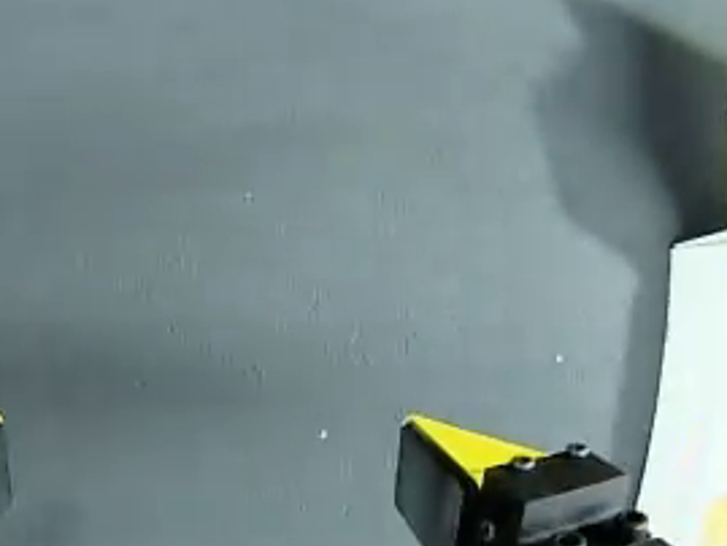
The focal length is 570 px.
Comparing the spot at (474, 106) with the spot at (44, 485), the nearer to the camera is the spot at (44, 485).
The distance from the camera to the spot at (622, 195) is two hundred thirty-seven millimetres.
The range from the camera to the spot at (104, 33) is one hundred sixty-two millimetres.
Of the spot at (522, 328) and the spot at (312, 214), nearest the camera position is the spot at (312, 214).
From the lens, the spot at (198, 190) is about one hundred seventy-four millimetres away.
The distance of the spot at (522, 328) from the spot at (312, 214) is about ninety-five millimetres.
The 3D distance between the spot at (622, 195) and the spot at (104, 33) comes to two hundred twenty-one millimetres.
